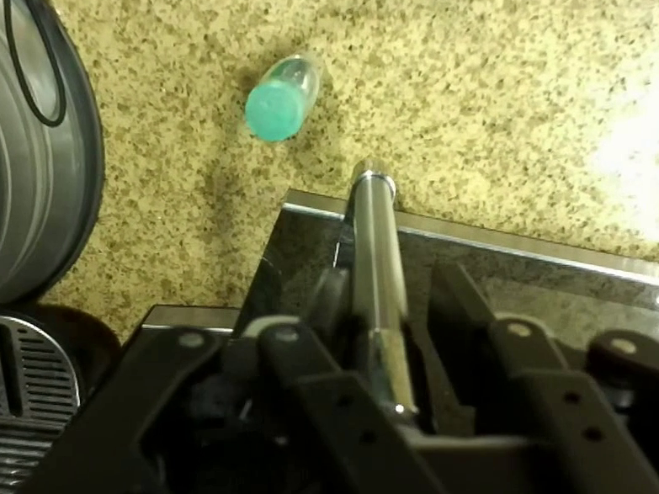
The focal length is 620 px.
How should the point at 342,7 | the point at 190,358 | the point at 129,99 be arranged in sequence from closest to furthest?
the point at 190,358
the point at 342,7
the point at 129,99

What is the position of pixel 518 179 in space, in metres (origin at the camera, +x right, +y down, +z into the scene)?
(0.108, -0.039, 0.366)

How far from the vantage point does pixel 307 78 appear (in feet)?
0.87

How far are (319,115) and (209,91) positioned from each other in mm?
65

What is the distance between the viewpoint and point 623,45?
0.34m

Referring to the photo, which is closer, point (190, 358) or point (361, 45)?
point (190, 358)

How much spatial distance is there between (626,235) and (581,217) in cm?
2.9

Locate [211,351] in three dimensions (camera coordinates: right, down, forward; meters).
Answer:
(-0.022, 0.020, 0.115)

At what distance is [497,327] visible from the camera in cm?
13.1

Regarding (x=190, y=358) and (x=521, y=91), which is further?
(x=521, y=91)

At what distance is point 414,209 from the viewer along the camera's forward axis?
376 millimetres

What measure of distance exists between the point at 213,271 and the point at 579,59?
0.804 feet

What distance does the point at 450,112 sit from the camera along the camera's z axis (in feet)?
1.16

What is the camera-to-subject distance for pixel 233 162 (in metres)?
0.37

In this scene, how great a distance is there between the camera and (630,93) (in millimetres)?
347

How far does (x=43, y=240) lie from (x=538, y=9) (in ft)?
1.00

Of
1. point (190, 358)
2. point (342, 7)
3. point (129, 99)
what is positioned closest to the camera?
point (190, 358)

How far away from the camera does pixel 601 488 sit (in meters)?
0.08

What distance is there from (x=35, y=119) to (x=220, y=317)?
15.2cm

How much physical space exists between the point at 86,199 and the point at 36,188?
0.04 meters

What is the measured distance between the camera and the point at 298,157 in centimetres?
36.8

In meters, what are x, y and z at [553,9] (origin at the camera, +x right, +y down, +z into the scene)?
(0.116, -0.124, 0.333)

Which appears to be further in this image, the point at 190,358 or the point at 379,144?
the point at 379,144
